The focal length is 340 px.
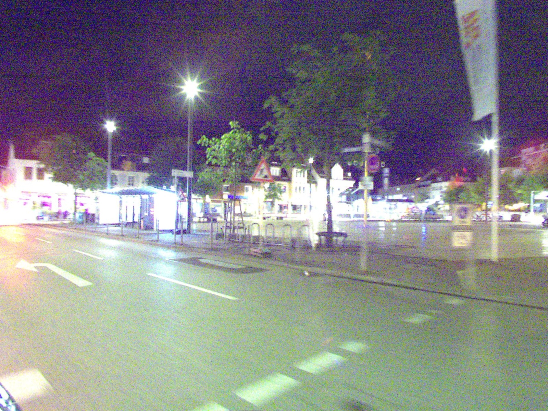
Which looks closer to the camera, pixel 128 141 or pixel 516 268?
pixel 516 268

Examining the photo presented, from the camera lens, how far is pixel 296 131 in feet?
36.9

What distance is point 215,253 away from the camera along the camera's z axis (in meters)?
11.0

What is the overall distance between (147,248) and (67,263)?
3.91 metres

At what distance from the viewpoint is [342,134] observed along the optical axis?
39.8 ft

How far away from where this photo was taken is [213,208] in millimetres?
52372

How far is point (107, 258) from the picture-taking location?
31.4ft

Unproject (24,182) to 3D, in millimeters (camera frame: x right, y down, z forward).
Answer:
(-28786, -2580, 37698)

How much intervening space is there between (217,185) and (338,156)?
2315 cm

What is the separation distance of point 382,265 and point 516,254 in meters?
4.98

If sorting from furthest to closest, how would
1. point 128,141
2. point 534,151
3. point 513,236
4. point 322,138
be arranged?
1. point 534,151
2. point 128,141
3. point 513,236
4. point 322,138

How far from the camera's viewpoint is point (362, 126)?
10070mm

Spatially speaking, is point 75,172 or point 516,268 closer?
point 516,268

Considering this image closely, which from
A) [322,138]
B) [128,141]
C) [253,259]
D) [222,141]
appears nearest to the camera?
[253,259]

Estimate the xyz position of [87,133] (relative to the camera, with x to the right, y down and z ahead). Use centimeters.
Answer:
(-2558, -966, 4532)

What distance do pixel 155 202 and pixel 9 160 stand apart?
38.3 meters

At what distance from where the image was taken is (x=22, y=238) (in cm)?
1583

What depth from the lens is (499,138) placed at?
9598 millimetres

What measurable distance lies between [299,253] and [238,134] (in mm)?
7309

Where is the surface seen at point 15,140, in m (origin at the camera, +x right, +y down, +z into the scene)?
(-30.75, -7.54, 38.78)

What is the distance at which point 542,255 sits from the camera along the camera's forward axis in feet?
35.1

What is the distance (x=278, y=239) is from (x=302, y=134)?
16.0 ft

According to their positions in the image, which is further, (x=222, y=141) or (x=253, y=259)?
(x=222, y=141)
